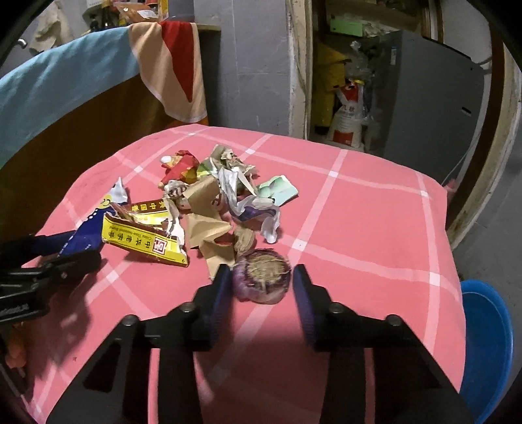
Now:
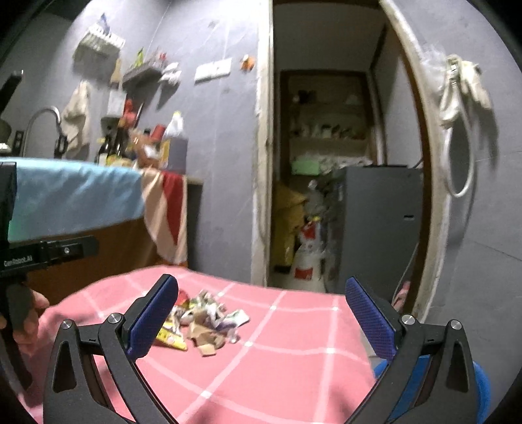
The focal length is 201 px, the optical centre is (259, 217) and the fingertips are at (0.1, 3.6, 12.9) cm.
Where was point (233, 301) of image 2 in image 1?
[269, 162]
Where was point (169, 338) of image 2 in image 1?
[157, 246]
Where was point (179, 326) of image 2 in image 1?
[179, 215]
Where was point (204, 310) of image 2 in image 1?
[214, 183]
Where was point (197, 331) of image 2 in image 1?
[204, 228]
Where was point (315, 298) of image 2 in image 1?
[390, 167]
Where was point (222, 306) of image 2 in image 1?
[251, 170]
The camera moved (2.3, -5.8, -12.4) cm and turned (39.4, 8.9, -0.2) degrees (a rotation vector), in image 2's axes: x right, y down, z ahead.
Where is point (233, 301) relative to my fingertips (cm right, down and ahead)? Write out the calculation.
Same point in image 1: (269, 162)
Lens distortion: small
With the camera's turn undone = (269, 162) rotated by (-39.4, -8.9, 0.2) degrees = (236, 307)
Parallax in y = 307 - 301 = 6 px, too small to triangulate
Depth ~ 33.7 cm
Right of the camera ~ -4.7 cm
Down from the camera ~ 15.1 cm
From the fingertips = (right, down, depth) - fingertips = (-4.7, 15.1, 33.7) - (0.1, 3.6, 12.9) = (-4.8, 11.5, 20.8) cm
Between the fingers? no
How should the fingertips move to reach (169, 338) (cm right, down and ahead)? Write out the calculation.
Same point in image 1: (157, 246)
Lens distortion: too large to triangulate
Depth ~ 19.8 cm
Right of the camera ~ -11.1 cm
Down from the camera ~ 15.1 cm
From the fingertips = (right, down, depth) - fingertips = (-11.1, 15.1, 19.8) - (0.1, 3.6, 12.9) = (-11.2, 11.5, 6.9) cm
Between the fingers? no
